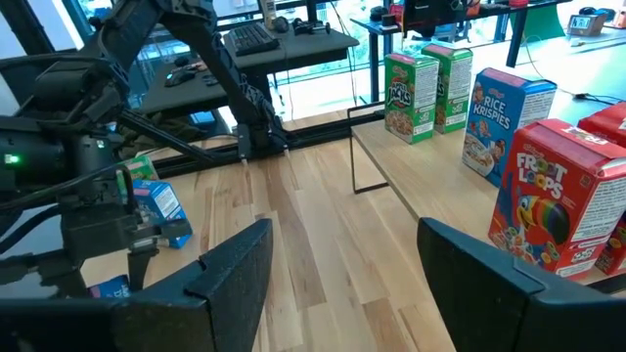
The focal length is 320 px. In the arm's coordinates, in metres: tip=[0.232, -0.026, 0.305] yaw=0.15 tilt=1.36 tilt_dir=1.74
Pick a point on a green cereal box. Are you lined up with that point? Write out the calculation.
Green cereal box: pixel (412, 71)
Going straight down, the gripper lands: below the image
Error right in the image ~ 0.111 m
Error up in the image ~ 0.356 m
Image right, in the arm's axes = (cos(yaw), sin(yaw)) = (cos(0.15), sin(0.15)) = (0.989, 0.149)
Image up, in the arm's axes = (-sin(yaw), cos(yaw)) = (-0.149, 0.989)
Move = error right * image right + error up * image up = 0.111 * (0.989, 0.149) + 0.356 * (-0.149, 0.989) = (0.057, 0.369) m
Target = tip + move = (0.232, -0.026) + (0.057, 0.369) = (0.289, 0.343) m
Length of the move = sqrt(0.057**2 + 0.369**2) = 0.373 m
Lined up (within 0.02 m)? 0.373 >= 0.02, so no
